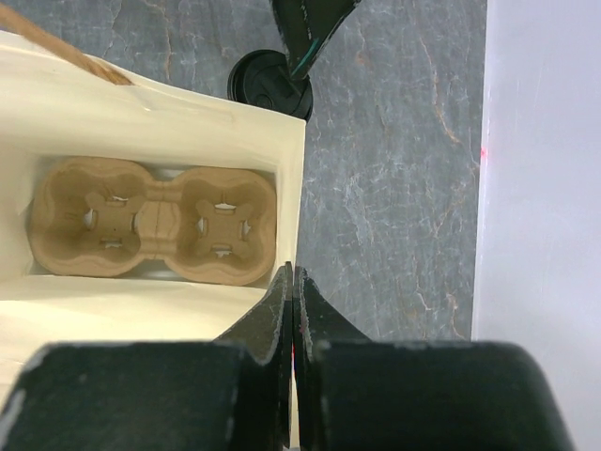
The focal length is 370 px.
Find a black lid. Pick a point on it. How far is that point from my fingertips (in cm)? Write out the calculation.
Where the fingertips would meet: pixel (294, 277), depth ≈ 14.9 cm
Black lid: pixel (259, 82), depth ≈ 34.4 cm
Ahead = object depth - fingertip depth = 34.4 - 14.9 = 19.5 cm
Right of the fingertips ≈ -3.5 cm
Down from the fingertips ≈ -15.6 cm
Total distance = √(ahead² + right² + down²) = √(19.5² + (-3.5)² + (-15.6)²) = 25.2 cm
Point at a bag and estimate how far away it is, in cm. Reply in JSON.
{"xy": [61, 112], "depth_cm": 24.7}
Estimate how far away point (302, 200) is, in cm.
48.1
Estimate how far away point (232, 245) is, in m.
0.341
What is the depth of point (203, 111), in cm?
23.3
